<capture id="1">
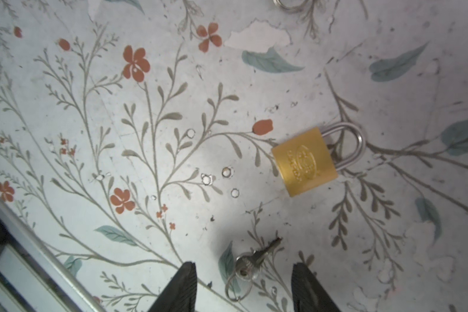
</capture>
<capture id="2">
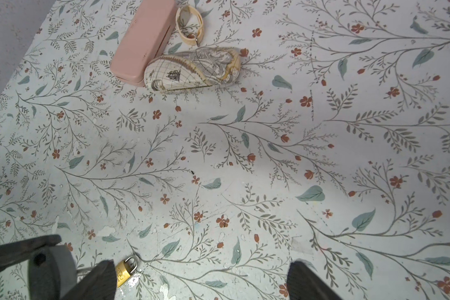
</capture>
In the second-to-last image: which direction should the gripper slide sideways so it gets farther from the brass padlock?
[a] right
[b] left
b

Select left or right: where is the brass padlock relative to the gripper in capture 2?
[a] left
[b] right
a

